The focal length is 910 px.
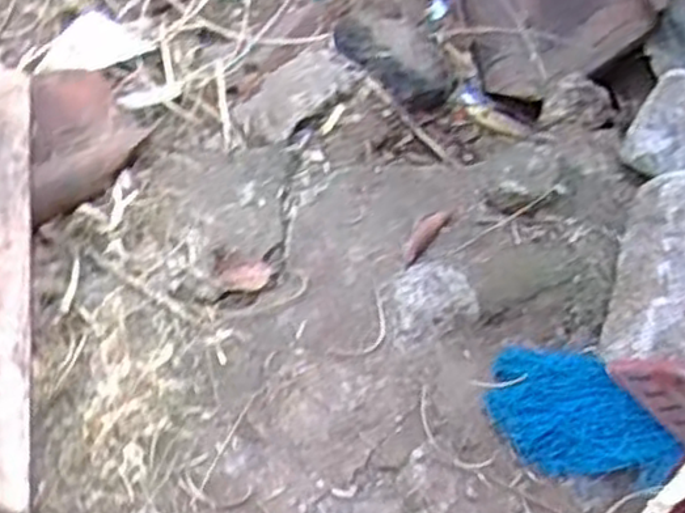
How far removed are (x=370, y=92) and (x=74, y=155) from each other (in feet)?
1.114

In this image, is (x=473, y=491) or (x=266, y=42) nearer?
(x=473, y=491)

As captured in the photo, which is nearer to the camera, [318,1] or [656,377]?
[656,377]

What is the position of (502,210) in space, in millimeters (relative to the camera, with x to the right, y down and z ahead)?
(154, -44, 907)

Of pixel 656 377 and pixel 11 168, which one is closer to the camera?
pixel 656 377

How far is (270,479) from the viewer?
72.4 centimetres

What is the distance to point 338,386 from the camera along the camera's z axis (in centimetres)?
78.7

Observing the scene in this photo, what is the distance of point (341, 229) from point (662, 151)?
0.333m

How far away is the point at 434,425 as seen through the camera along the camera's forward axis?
780 millimetres

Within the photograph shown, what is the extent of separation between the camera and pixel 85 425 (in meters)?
0.714

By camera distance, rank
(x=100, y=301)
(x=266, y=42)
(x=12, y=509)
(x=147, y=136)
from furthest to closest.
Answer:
(x=266, y=42) > (x=147, y=136) > (x=100, y=301) > (x=12, y=509)

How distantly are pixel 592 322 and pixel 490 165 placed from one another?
18.7 centimetres

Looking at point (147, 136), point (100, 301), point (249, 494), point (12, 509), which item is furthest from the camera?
point (147, 136)

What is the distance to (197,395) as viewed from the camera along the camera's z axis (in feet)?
2.478

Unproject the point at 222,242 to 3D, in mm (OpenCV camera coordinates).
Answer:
(-114, -13, 851)

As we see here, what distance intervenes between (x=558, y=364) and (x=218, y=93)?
0.467 meters

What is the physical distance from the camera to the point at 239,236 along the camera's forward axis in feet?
2.815

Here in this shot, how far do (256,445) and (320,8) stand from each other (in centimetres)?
56.6

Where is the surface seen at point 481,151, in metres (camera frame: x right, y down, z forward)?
(0.149, -0.113, 1.016)

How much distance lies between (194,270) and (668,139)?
48.9 cm

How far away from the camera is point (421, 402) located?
0.790 metres

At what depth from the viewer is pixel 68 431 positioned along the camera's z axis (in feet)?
2.329

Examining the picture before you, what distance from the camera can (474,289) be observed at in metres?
0.830
